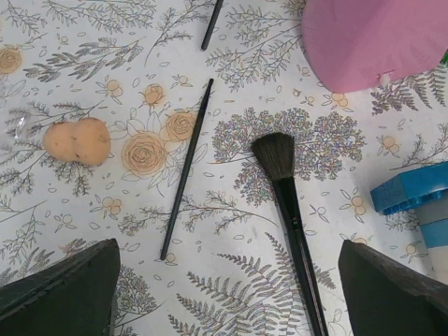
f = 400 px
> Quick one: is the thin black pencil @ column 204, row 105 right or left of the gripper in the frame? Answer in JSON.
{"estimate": "left"}
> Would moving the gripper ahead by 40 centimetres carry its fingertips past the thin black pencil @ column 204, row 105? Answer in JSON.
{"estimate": true}
